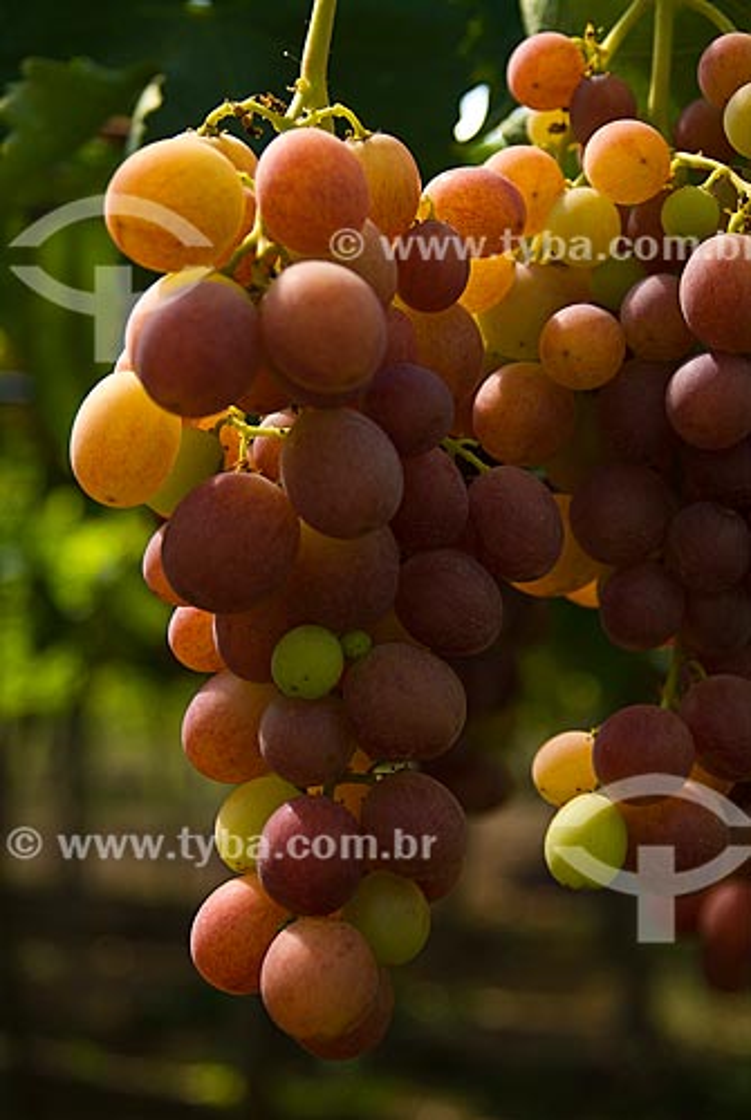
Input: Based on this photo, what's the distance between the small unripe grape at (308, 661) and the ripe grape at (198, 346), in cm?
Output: 5.9 cm
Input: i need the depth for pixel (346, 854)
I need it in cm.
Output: 41.7 cm
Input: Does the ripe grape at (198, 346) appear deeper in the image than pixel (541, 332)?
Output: no
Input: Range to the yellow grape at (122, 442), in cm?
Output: 42.5 cm
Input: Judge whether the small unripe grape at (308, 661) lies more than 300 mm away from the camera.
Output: yes
